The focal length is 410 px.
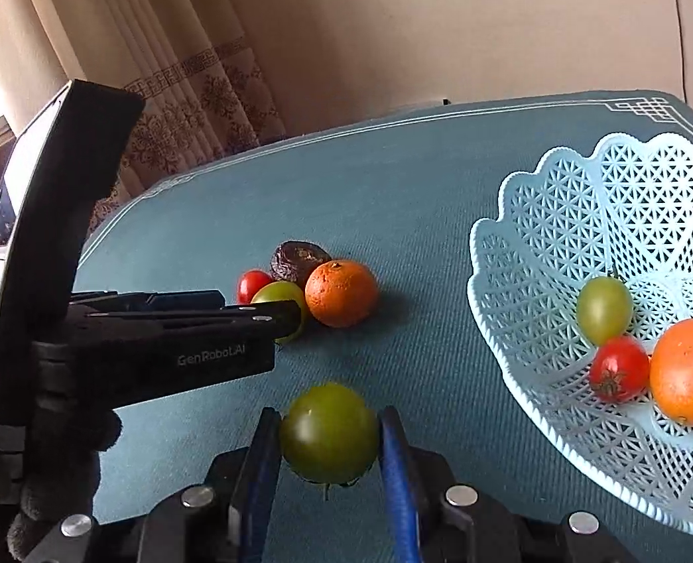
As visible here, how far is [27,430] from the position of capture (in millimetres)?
85

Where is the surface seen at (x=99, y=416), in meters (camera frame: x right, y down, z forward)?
(-0.076, 0.040, 0.103)

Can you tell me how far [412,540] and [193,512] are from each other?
0.04 metres

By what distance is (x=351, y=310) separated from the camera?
21.5 cm

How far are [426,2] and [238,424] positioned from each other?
1.36m

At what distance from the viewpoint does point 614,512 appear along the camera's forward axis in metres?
0.11

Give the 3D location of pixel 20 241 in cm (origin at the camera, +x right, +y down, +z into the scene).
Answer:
(-8.9, -1.3, 8.6)

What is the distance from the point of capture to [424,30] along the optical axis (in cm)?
114.7

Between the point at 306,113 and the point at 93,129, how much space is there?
56.94 inches

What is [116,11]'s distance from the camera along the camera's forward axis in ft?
2.09

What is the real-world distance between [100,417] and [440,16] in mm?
1408

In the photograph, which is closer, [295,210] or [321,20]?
[295,210]

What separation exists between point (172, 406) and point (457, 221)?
22.3 centimetres

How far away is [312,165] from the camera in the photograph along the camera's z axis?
432 mm

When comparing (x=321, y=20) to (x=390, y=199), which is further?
(x=321, y=20)

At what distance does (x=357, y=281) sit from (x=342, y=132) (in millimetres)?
335

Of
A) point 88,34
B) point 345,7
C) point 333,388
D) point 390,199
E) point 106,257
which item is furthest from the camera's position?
point 345,7

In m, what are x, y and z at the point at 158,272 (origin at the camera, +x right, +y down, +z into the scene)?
(-0.178, -0.011, 0.359)

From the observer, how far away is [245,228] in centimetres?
36.2

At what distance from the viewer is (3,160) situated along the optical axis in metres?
0.53

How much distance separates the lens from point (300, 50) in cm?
126.4

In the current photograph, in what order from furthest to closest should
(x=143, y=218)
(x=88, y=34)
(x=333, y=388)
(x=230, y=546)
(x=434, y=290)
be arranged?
(x=88, y=34), (x=143, y=218), (x=434, y=290), (x=333, y=388), (x=230, y=546)

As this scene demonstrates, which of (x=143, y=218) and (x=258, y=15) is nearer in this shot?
(x=143, y=218)
